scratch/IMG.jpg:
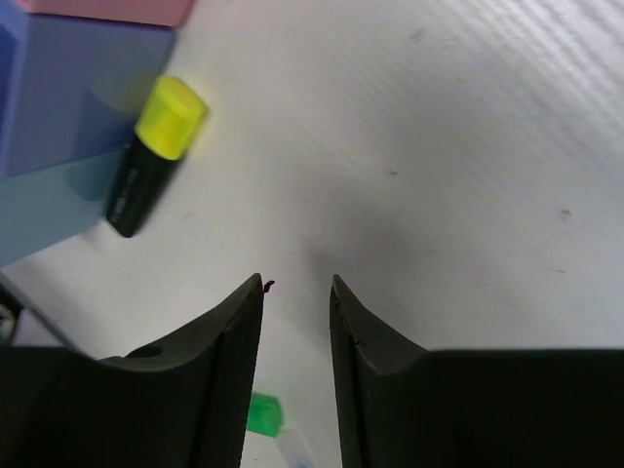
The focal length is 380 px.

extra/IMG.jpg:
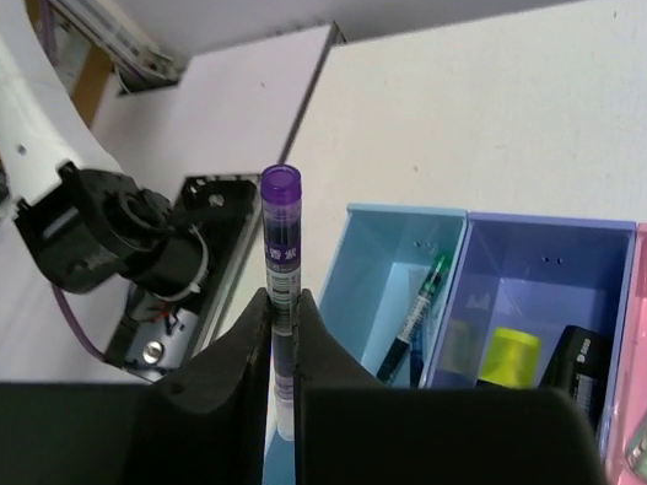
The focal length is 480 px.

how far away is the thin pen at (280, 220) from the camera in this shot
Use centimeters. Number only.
11.0
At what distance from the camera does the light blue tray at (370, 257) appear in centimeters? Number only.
31.7
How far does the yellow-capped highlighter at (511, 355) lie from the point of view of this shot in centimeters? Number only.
26.6
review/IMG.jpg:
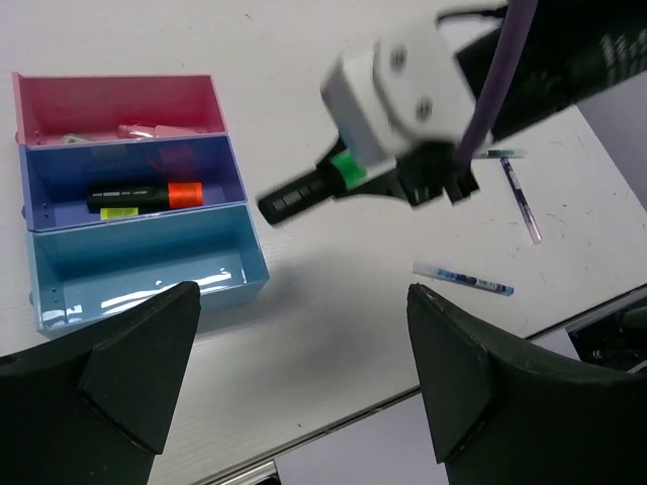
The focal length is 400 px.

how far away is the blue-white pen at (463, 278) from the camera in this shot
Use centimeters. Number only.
48.4
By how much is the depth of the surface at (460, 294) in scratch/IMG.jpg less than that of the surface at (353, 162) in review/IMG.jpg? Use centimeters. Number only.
11.8
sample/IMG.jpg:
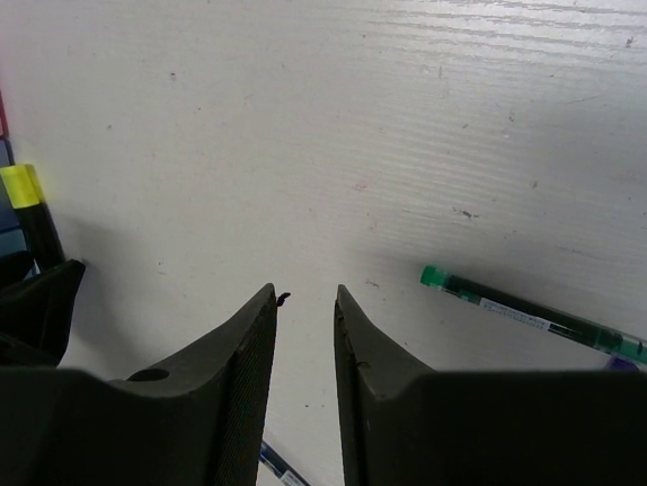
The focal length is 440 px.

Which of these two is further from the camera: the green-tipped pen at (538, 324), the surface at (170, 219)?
surface at (170, 219)
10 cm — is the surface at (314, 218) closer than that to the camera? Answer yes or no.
no
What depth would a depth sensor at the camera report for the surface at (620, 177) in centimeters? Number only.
16.7
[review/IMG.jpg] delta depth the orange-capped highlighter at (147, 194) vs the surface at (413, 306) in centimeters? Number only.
24.3
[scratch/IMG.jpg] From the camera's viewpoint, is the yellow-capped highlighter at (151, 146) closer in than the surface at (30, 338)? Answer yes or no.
yes
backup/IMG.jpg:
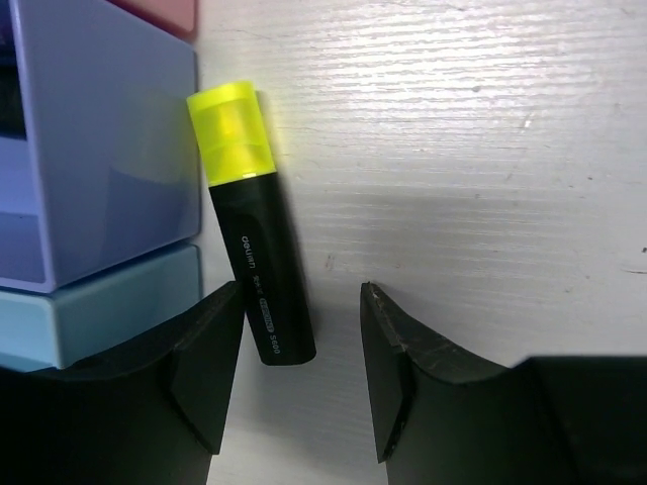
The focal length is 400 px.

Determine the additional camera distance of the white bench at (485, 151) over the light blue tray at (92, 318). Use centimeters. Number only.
2.6
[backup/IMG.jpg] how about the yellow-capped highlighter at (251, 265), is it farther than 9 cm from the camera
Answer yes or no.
yes
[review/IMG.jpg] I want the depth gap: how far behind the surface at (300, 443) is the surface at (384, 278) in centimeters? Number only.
9.4
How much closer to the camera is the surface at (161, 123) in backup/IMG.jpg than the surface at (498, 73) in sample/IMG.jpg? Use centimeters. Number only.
4.9
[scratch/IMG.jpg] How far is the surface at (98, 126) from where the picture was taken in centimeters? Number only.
18.3
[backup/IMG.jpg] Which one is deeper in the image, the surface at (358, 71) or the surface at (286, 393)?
surface at (286, 393)
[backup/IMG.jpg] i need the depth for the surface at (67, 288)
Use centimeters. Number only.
10.1
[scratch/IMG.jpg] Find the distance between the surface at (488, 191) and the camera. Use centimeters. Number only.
15.6
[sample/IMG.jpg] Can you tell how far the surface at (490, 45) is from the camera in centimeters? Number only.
17.3
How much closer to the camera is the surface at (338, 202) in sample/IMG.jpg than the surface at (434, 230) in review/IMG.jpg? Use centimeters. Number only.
27.8
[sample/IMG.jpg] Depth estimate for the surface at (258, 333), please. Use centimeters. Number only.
10.9
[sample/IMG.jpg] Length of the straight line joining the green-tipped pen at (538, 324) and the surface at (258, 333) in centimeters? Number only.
13.8
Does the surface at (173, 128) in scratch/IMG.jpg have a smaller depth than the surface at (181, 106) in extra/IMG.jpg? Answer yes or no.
yes
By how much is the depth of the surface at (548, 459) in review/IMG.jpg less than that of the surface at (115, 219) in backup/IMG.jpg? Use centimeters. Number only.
4.8
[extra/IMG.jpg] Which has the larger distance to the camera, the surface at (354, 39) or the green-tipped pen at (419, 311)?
surface at (354, 39)
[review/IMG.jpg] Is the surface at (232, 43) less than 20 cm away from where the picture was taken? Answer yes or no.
no
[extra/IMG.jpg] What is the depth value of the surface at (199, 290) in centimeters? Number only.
41.1
